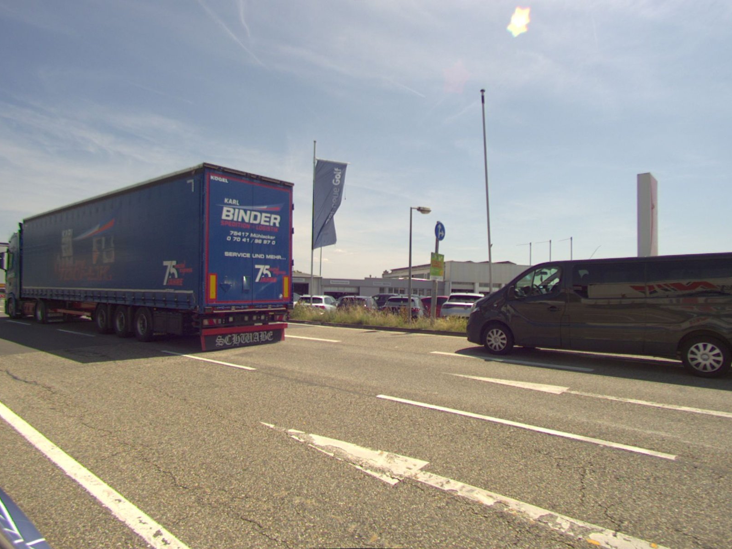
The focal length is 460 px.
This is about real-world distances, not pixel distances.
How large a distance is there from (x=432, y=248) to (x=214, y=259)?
295 inches

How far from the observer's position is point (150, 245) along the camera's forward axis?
11.1m

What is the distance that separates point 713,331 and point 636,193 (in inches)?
219

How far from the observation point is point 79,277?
1426 centimetres

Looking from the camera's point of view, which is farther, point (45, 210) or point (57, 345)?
point (45, 210)

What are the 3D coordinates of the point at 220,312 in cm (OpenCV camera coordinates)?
(-333, 84, 1040)

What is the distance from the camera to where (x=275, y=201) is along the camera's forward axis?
10554 mm

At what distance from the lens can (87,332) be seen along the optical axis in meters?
12.1

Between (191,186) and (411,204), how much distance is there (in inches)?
306

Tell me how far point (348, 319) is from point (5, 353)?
31.9ft

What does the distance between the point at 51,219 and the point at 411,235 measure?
41.5ft

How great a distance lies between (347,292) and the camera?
17.0m

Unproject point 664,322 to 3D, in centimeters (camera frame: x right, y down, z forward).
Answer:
(486, 76, 751)

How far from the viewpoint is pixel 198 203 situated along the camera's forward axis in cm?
970

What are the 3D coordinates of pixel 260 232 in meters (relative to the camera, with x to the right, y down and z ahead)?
(-2.38, -0.92, 10.20)

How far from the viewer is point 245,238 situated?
9.86 meters

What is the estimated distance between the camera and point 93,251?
13.6 metres

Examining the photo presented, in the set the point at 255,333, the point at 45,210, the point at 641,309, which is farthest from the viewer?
the point at 45,210

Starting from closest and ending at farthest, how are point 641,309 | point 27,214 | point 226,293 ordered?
point 641,309, point 226,293, point 27,214

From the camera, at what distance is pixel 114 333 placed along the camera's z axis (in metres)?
12.2

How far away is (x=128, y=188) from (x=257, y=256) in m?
4.65

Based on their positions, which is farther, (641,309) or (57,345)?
(57,345)

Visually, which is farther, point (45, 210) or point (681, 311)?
point (45, 210)
